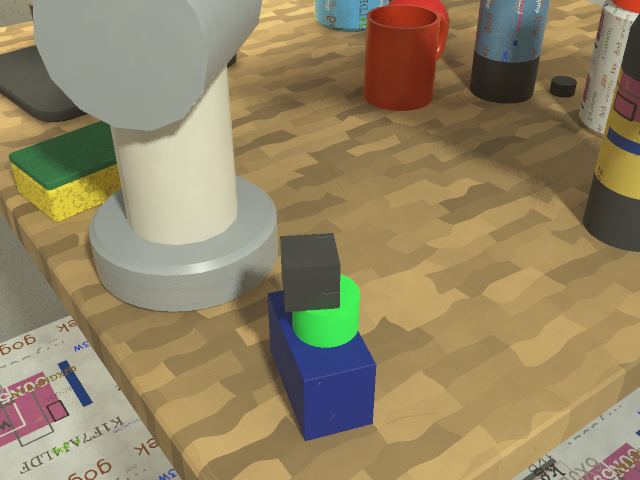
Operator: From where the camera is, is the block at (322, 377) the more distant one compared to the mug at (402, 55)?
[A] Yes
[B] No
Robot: B
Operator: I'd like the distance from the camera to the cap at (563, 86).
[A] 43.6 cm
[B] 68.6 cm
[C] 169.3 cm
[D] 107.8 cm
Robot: B
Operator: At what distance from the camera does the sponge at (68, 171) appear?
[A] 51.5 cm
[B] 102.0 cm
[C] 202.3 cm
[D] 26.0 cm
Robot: A
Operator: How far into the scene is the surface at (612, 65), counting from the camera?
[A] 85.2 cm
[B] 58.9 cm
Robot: B
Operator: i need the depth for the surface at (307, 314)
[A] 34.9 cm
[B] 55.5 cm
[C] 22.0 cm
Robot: A
